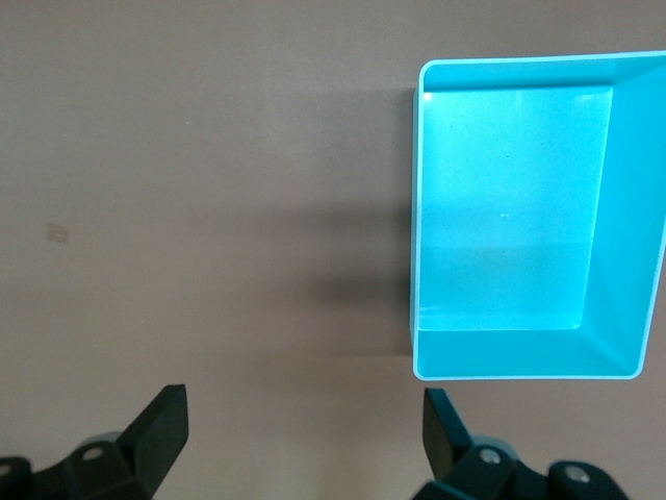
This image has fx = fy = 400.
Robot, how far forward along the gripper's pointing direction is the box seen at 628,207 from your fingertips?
It's 27.3 cm.
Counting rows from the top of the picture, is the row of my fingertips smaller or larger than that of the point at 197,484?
The row number is smaller for the fingertips.
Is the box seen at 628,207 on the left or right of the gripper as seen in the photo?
Pretty sure it's right.
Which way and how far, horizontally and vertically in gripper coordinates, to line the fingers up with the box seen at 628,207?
The gripper should go 32.8 cm right and 7.6 cm up.
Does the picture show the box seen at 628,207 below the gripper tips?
No.
